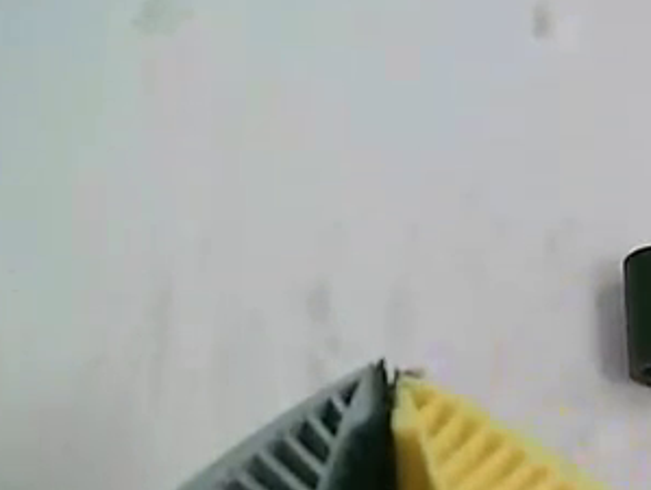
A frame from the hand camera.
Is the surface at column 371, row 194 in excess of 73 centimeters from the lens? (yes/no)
No.
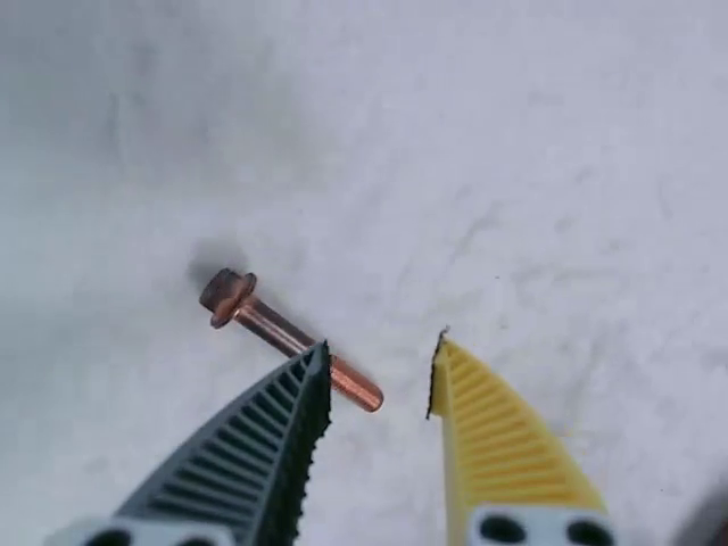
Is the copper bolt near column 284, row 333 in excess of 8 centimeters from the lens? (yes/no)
Yes.
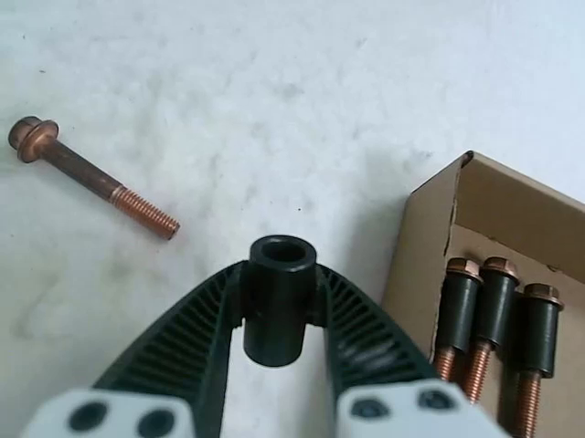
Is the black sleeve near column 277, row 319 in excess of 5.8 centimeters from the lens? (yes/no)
Yes.
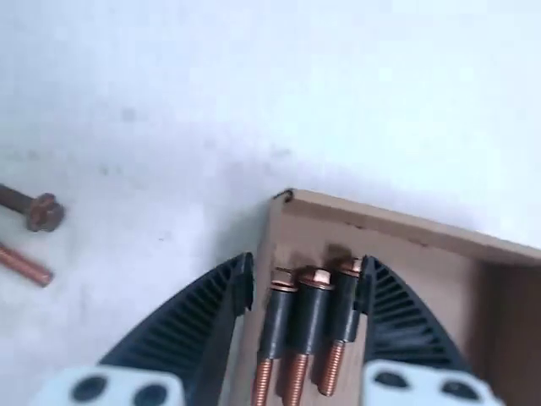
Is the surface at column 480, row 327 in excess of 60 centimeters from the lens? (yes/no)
No.
